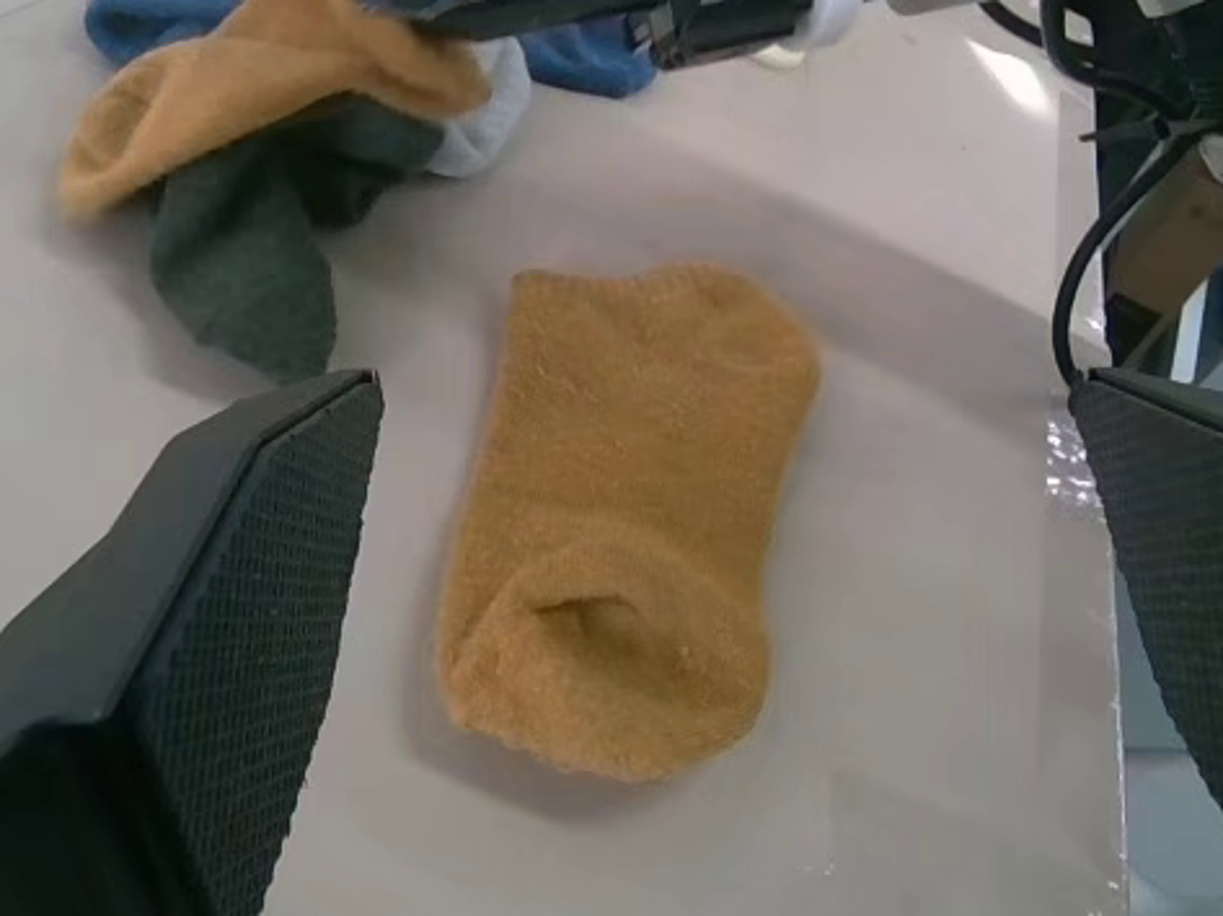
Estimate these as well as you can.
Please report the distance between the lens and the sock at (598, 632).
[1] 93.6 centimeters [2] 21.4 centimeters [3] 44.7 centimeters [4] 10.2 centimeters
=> [2] 21.4 centimeters
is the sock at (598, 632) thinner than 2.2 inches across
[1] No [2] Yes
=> [1] No
